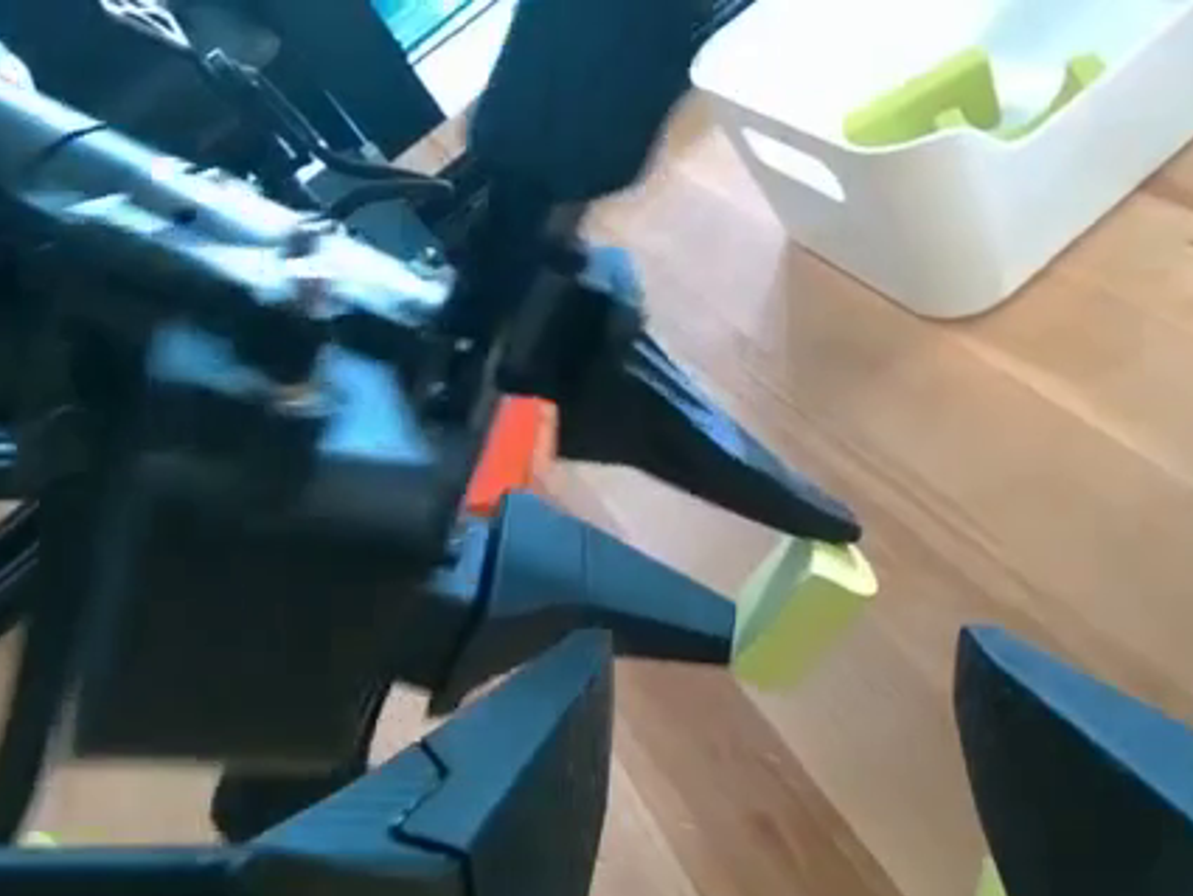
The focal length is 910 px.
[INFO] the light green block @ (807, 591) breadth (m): 0.024
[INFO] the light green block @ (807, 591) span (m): 0.036
